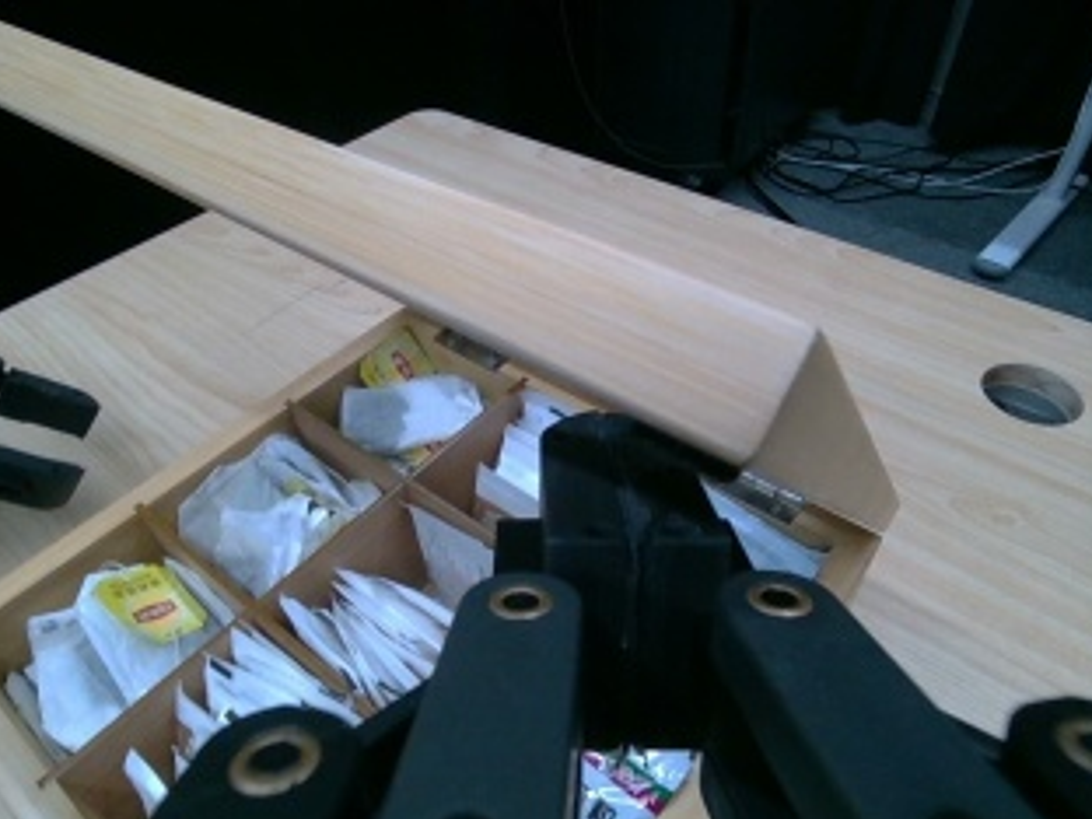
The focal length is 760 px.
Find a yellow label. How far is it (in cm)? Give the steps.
Position in the image: (145, 596)
Edge pixels: (130, 625), (177, 578)
Apparent size = √((177 − 130)² + (625 − 578)²) = 66 px
Real size ≈ 2.3 cm
Depth = focal length × real size ÷ apparent size = 760 × 2.3 ÷ 66 = 26.5 cm
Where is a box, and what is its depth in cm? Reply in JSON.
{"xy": [68, 796], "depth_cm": 20.7}
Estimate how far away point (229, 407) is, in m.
0.42
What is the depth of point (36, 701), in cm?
24.9
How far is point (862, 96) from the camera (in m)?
2.21
